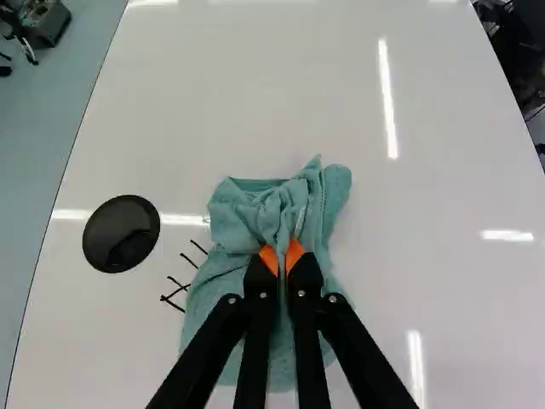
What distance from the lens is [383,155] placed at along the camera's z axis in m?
0.245

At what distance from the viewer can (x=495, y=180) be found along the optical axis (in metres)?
0.234

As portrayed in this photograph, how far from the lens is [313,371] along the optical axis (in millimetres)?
87

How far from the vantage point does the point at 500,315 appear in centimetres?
19.4

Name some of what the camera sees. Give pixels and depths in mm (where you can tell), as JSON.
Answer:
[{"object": "round black cable cover", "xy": [122, 233]}, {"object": "green towel", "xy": [248, 213], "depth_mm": 176}]

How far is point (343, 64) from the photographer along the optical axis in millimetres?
284

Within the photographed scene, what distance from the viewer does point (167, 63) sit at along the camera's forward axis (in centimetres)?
29.3

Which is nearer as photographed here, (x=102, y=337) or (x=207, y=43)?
(x=102, y=337)

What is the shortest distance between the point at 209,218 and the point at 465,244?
0.279 m

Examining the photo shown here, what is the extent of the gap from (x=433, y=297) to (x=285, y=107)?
0.899 ft

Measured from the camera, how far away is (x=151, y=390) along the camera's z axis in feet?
0.610

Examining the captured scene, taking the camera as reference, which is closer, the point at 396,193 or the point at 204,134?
the point at 396,193

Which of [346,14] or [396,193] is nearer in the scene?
[396,193]

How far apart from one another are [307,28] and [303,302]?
382mm

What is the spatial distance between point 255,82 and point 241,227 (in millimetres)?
219

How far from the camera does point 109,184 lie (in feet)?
0.805

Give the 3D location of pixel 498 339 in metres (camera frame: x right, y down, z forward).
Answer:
(0.211, 0.122, 0.188)

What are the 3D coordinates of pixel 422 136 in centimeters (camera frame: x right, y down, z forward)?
(17.7, -9.5, 25.1)
